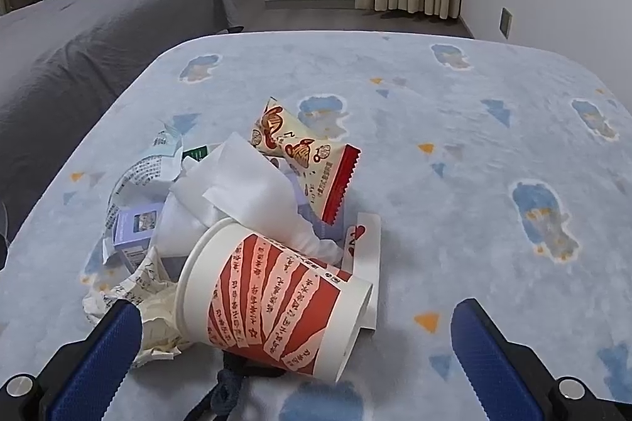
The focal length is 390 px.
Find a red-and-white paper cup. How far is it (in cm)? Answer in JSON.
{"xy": [250, 298], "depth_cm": 16.7}
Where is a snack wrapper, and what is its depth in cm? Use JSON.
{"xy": [320, 161], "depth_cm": 21.3}
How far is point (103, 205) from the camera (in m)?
0.315
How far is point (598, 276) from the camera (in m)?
0.224
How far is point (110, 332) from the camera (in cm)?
8.9
